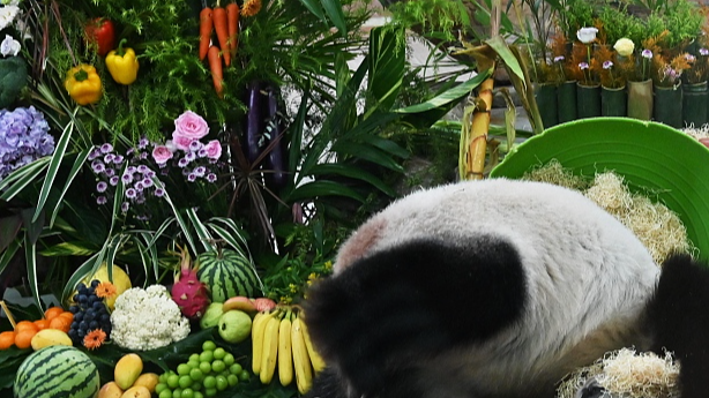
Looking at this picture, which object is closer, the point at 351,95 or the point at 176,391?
the point at 176,391

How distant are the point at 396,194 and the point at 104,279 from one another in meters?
1.03

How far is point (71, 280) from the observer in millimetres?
2985

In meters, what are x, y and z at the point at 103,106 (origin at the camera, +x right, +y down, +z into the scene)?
(-0.84, -0.31, 3.03)

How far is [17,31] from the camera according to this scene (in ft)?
9.87

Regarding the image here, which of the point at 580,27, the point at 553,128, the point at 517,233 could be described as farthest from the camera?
the point at 580,27

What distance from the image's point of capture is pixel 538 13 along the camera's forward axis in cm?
341

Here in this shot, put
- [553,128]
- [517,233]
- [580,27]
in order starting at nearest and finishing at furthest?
[517,233] < [553,128] < [580,27]

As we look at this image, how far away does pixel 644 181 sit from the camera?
2397 mm

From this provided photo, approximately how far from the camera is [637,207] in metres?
2.35

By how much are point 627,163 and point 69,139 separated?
5.92 ft

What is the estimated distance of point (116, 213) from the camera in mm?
3037

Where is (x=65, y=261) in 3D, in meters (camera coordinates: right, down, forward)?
(-1.02, 0.22, 3.17)

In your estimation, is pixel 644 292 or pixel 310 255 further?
pixel 310 255

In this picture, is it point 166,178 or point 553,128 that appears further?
point 166,178

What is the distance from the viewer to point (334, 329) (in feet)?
5.55

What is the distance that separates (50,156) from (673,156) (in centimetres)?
198

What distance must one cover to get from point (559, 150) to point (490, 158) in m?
0.35

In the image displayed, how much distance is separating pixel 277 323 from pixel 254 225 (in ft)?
2.24

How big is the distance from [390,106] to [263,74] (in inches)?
18.2

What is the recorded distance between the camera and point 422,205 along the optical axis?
75.3 inches

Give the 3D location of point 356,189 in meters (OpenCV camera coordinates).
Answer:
(0.01, -0.03, 3.17)

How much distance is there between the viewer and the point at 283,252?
3207 millimetres
